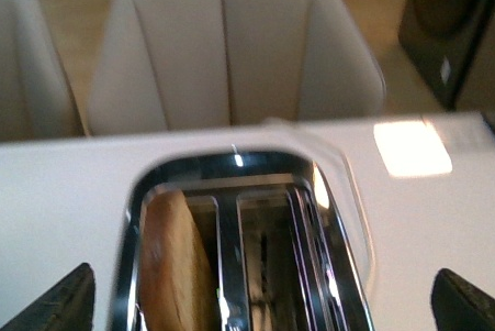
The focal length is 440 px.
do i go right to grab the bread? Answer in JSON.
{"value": false}

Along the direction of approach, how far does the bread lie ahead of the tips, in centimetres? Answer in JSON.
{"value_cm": 10.2}

